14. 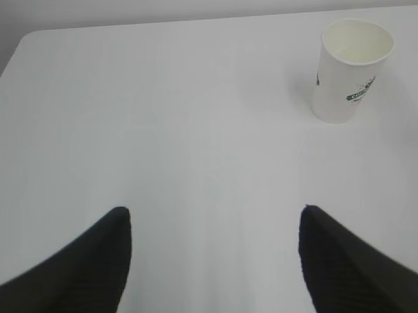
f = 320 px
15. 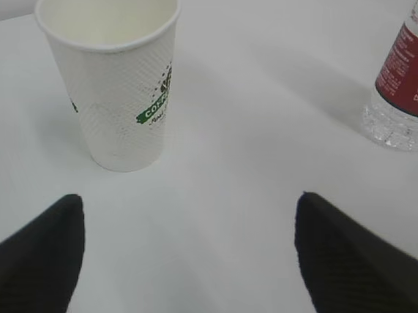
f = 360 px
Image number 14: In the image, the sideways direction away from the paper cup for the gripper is left.
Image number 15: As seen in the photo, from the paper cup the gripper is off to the right.
